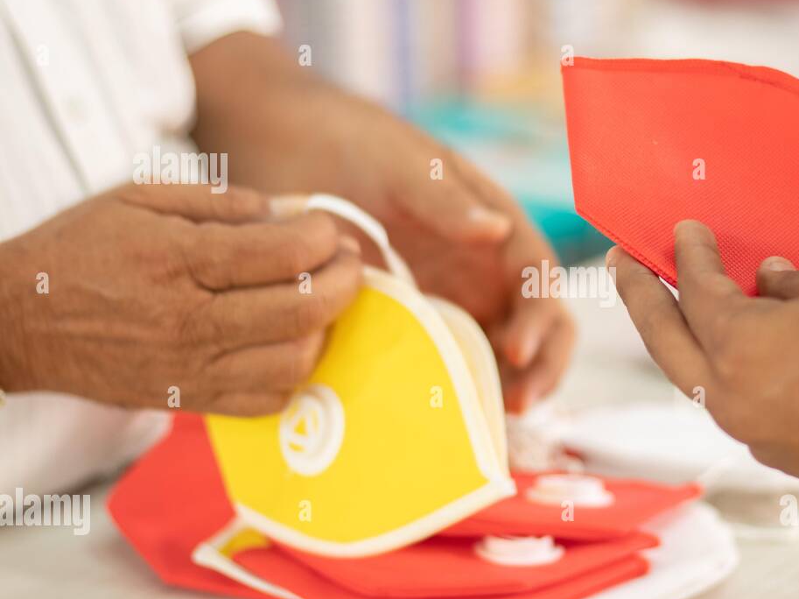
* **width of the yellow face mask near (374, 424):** 10 centimetres
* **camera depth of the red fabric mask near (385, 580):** 67 centimetres
